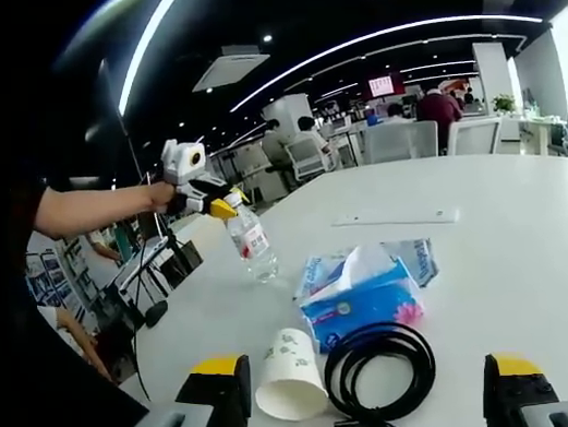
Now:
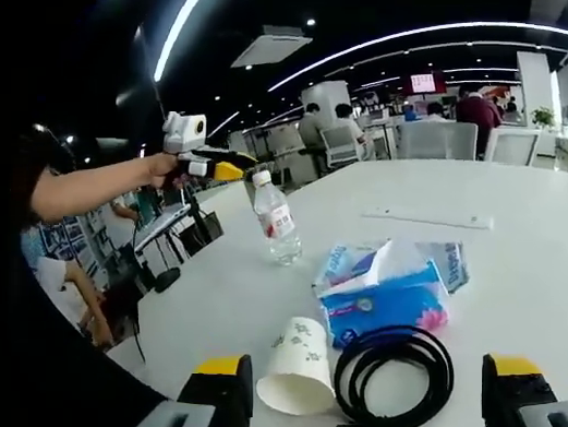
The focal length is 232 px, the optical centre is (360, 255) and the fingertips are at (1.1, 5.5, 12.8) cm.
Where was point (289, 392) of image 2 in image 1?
[285, 398]
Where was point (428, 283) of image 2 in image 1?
[399, 280]
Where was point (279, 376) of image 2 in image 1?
[273, 383]
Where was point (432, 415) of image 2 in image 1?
[421, 400]
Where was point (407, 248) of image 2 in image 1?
[374, 250]
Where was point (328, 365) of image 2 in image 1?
[317, 368]
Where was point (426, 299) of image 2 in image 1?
[400, 295]
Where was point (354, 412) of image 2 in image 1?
[347, 407]
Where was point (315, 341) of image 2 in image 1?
[302, 348]
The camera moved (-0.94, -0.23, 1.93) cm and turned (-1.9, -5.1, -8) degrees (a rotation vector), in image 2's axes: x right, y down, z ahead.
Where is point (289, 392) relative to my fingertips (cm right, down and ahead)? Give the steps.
Same point in image 1: (285, 398)
Lens distortion: too large to triangulate
Depth ≈ 17.3 cm
Right of the camera ≈ -6.3 cm
Down from the camera ≈ 12.2 cm
From the fingertips = (right, down, depth) - fingertips = (-6.3, 12.2, 17.3) - (1.1, 5.5, 12.8) = (-7.4, 6.7, 4.5) cm
Between the fingers? no
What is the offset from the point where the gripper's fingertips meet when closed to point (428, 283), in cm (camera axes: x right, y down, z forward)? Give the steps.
Same point in image 1: (399, 280)
Lens distortion: too large to triangulate
Depth ≈ 24.0 cm
Right of the camera ≈ 7.4 cm
Down from the camera ≈ 3.0 cm
From the fingertips = (right, down, depth) - fingertips = (7.4, 3.0, 24.0) - (1.1, 5.5, 12.8) = (6.3, -2.5, 11.2) cm
Between the fingers? no
